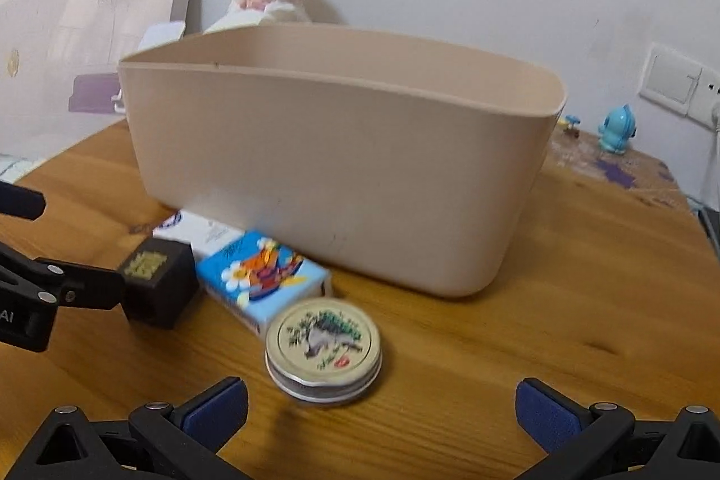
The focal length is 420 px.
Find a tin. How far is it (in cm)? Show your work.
Position in the image: (324, 348)
Endpoints: (264, 350), (382, 350)
Size in the image = 382 - 264 = 118 px
Real size ≈ 5.3 cm
Distance from the camera = focal length · real size / size in the image = 420 · 5.3 / 118 = 18.9 cm
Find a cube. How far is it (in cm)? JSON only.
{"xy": [158, 278], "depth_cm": 19.2}
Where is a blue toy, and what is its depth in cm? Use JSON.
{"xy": [618, 129], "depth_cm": 48.9}
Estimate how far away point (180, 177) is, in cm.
24.8
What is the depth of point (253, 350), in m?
0.205
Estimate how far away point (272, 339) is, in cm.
18.4
